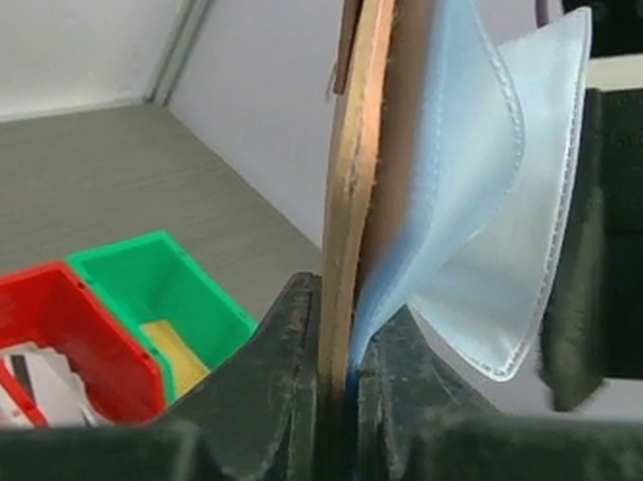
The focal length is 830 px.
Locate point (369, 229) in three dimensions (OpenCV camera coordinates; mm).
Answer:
(6, -2, 103)

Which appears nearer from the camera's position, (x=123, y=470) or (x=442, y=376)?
(x=123, y=470)

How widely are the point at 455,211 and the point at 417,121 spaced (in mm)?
15

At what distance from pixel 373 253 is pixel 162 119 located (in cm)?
108.9

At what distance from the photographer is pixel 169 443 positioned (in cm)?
3.6

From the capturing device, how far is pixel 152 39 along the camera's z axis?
112.7cm

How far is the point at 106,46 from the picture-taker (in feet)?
3.509

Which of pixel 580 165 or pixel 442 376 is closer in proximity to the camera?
pixel 442 376

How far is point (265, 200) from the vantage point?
1115 millimetres

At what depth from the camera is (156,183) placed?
1.033 metres

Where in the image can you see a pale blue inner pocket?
[484, 204]

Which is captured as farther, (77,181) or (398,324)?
(77,181)

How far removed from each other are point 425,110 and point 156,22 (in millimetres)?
1068

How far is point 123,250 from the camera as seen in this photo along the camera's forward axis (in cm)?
78.4

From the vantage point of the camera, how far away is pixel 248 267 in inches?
38.81

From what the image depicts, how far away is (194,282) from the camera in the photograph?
0.809 metres

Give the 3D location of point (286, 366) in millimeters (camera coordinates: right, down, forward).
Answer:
(-4, 15, 98)

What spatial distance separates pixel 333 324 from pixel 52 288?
2.206 ft
